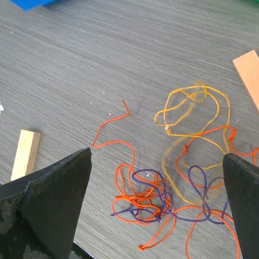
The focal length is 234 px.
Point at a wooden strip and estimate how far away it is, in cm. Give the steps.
Pixel: (26, 153)
Edges: (15, 154), (36, 158)
Size in pixels = sqrt((36 - 15)^2 + (158 - 154)^2) = 21 px
Actual size: about 2.9 cm
Distance = focal length * actual size / size in pixels = 234 * 2.9 / 21 = 32.3 cm
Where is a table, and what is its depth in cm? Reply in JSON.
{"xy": [65, 65], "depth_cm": 34.2}
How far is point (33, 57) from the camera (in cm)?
36.2
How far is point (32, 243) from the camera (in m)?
0.083
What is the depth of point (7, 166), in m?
0.354
